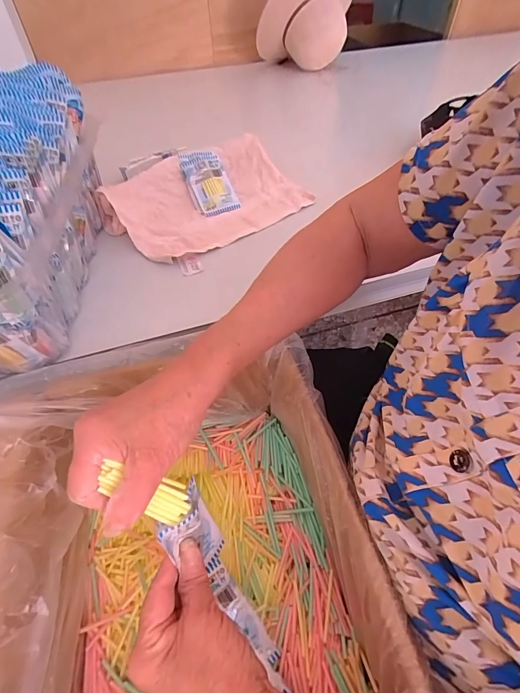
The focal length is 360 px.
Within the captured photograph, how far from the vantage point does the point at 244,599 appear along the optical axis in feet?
1.220

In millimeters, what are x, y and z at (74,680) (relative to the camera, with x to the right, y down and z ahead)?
(-159, 287, 305)

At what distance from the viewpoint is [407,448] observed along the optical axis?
27.0cm

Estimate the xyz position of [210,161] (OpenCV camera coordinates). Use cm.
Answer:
(-8.7, -32.5, 62.6)

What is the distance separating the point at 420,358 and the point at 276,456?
0.817 feet

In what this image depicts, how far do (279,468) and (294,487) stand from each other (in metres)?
0.028

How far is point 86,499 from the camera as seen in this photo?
0.761ft

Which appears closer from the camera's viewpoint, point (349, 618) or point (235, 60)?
point (349, 618)

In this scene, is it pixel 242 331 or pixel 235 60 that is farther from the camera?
pixel 235 60

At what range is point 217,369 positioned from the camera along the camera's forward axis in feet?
0.839

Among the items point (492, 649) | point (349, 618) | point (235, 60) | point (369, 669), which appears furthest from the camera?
point (235, 60)

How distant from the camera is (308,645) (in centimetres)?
35.8

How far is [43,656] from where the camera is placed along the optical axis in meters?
0.234

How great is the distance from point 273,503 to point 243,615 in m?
0.116

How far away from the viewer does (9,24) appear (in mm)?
981

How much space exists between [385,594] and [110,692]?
0.915 feet

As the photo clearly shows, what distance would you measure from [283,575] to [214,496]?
121 mm

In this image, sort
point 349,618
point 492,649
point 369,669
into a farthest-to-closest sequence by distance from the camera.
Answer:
1. point 349,618
2. point 369,669
3. point 492,649

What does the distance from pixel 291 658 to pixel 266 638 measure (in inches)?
1.16

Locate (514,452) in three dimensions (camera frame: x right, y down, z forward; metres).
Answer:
(0.141, 0.059, 0.198)

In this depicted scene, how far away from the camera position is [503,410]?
0.683ft

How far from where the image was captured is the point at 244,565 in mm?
400

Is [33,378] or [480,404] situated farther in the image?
[33,378]
